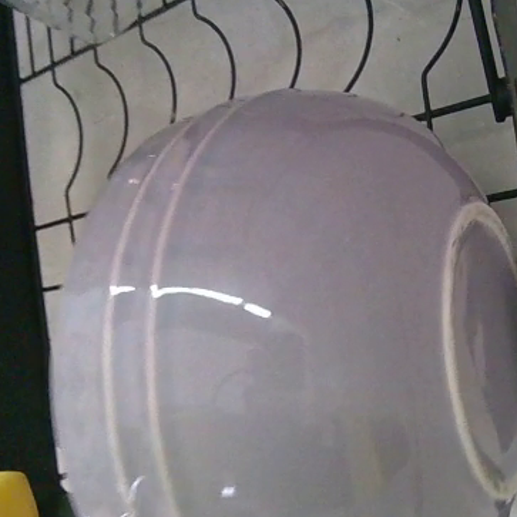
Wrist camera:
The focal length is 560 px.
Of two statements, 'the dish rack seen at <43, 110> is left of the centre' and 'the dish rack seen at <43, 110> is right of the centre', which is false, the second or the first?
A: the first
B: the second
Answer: B
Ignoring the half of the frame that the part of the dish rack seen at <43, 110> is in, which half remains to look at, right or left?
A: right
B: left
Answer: A
